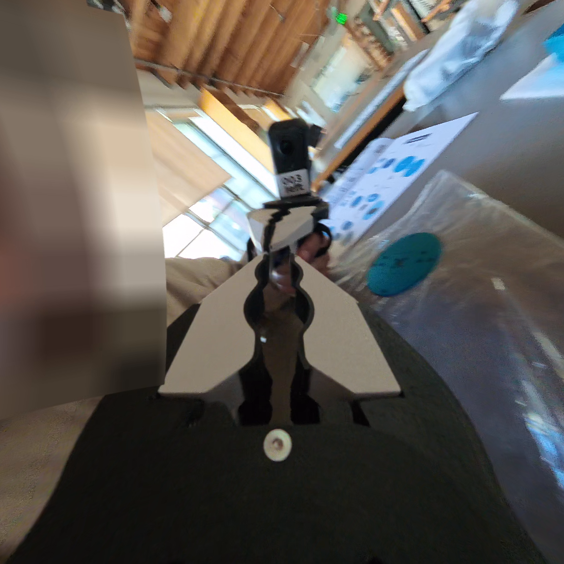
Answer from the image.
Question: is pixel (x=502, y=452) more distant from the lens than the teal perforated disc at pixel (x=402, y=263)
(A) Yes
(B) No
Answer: (B) No

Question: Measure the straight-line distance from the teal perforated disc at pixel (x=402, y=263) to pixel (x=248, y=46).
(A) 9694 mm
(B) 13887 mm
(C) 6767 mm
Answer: (C) 6767 mm

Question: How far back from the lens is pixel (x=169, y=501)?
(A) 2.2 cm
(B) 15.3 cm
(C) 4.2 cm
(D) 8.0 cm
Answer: (C) 4.2 cm

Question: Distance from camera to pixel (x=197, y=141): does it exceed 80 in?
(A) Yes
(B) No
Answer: (A) Yes

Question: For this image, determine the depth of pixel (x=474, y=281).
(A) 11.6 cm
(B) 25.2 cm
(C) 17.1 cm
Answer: (C) 17.1 cm

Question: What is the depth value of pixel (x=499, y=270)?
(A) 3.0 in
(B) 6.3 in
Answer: (B) 6.3 in

